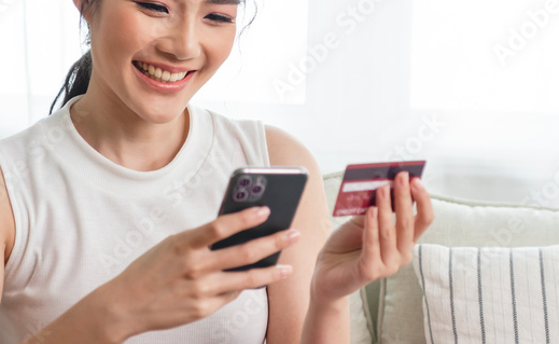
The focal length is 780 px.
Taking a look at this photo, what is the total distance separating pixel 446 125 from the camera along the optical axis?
1.86 m

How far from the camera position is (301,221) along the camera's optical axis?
114 centimetres

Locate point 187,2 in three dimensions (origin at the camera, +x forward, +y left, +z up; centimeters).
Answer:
(104, 12, 23)

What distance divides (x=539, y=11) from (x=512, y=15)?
0.21ft

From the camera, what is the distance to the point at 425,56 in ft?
6.17

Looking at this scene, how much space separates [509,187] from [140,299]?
129cm

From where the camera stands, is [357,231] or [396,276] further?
[396,276]

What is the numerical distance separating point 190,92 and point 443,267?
55 centimetres

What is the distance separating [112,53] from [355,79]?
924 millimetres

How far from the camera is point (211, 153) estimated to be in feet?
3.86

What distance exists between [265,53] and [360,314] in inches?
27.6

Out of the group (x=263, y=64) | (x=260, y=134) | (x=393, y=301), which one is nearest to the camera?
(x=260, y=134)

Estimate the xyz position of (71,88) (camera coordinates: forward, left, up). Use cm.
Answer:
(133, 36, 14)

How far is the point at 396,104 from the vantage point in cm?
187

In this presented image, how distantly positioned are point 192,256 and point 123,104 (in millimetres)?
467

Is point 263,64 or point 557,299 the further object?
point 263,64

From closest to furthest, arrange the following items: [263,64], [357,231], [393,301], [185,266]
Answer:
1. [185,266]
2. [357,231]
3. [393,301]
4. [263,64]

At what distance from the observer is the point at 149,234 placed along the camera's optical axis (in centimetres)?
109

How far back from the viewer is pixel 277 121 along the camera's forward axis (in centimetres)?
188

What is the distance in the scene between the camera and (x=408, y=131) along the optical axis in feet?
6.10

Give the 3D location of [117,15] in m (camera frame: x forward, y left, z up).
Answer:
(1.02, 0.21, 0.21)

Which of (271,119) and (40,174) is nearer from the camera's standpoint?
(40,174)

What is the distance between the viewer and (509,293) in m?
1.28
